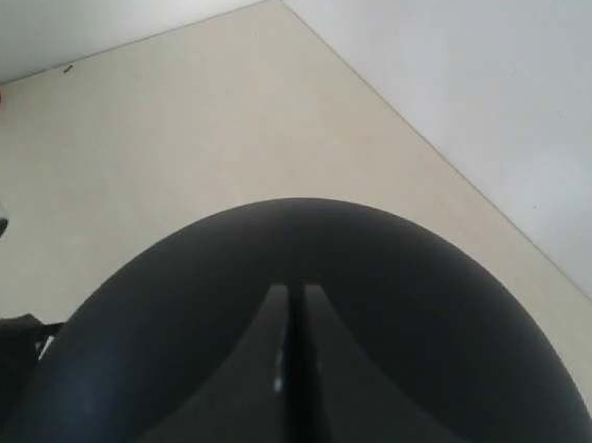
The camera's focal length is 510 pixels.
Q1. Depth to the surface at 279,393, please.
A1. 7.7 cm

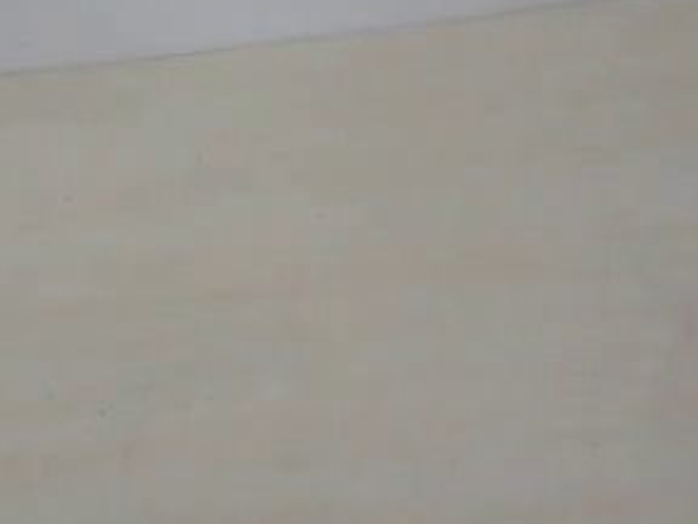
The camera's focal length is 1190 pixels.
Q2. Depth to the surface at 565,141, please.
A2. 53.7 cm

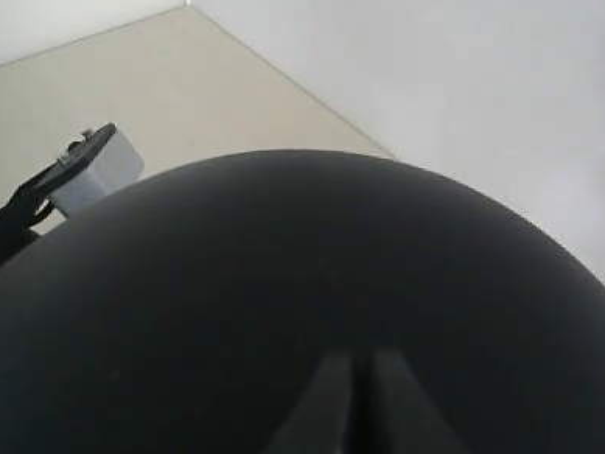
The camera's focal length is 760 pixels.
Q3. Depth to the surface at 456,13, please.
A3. 61.0 cm

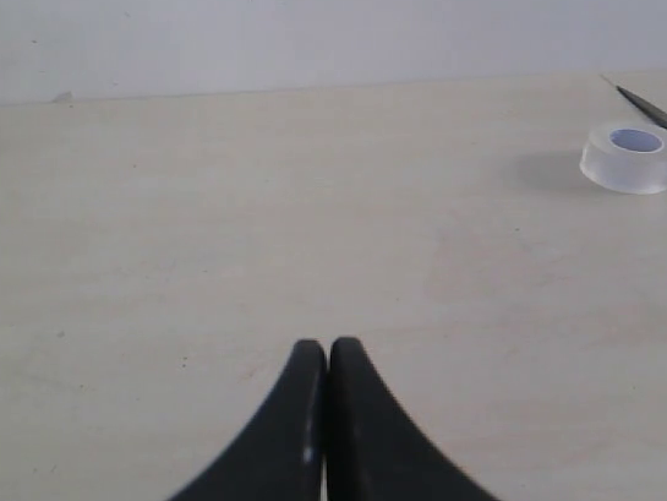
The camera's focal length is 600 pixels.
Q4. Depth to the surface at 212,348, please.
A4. 35.6 cm

